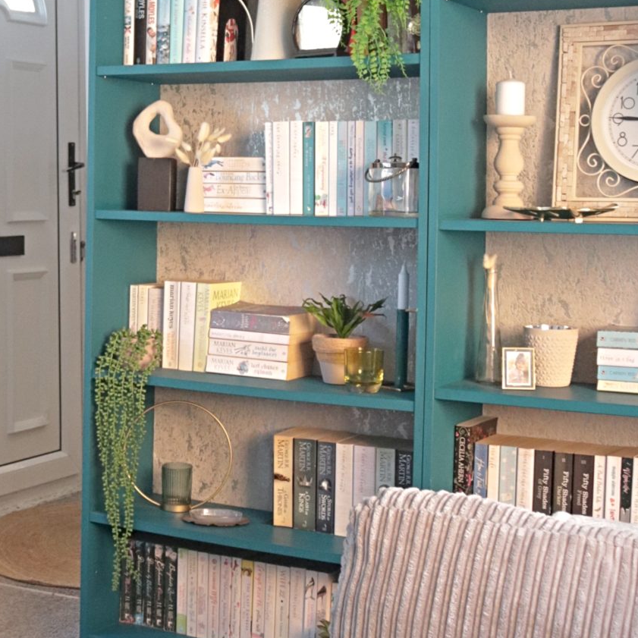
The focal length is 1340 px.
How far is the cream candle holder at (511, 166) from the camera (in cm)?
307.4
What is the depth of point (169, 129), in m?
3.535
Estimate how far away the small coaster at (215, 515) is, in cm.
348.0
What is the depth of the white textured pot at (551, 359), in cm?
298.8
